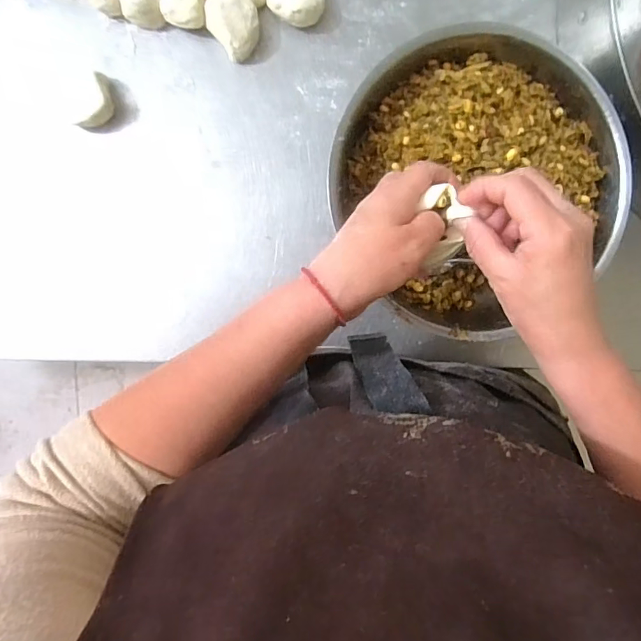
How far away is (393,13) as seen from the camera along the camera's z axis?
46.6 cm

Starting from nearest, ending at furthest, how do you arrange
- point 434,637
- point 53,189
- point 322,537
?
point 434,637 → point 322,537 → point 53,189

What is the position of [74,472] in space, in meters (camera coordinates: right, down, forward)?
(-0.133, 0.084, 0.283)

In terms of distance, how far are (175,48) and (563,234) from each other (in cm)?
39.7

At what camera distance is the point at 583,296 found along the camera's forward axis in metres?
0.280

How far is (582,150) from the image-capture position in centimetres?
41.1

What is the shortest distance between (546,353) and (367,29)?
1.169 ft

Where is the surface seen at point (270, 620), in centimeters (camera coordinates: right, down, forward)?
(-1.5, 9.4, 15.2)

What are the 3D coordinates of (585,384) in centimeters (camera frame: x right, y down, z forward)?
(16.9, 4.1, 28.9)

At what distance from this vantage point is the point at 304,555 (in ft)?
0.559

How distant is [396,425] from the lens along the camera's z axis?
226 mm

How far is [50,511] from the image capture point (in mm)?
272

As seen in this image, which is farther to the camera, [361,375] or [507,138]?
[507,138]

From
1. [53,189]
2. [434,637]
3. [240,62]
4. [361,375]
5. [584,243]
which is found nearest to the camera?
[434,637]

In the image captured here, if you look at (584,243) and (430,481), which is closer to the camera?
(430,481)

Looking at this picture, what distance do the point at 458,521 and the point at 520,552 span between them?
0.026 metres

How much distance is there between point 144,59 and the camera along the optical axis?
1.568 feet

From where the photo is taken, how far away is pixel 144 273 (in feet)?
1.934

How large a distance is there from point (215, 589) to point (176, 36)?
479 mm

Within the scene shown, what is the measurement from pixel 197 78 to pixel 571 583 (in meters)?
0.496

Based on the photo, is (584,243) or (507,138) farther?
(507,138)

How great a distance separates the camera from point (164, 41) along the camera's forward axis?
47.6 cm

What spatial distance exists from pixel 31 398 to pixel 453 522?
4.443ft
